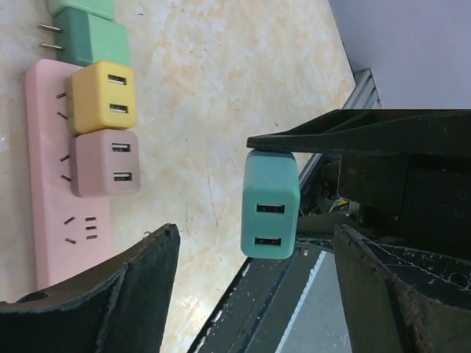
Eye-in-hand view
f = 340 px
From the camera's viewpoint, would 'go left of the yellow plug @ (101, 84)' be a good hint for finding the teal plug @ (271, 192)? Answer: no
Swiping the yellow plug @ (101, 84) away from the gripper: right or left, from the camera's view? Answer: left
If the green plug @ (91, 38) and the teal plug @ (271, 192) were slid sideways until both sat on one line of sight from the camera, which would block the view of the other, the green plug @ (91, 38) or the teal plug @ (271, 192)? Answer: the teal plug
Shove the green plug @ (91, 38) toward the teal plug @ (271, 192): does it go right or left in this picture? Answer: right
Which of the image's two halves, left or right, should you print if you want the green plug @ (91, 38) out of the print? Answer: right
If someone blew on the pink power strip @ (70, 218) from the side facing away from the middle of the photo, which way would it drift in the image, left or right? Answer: right
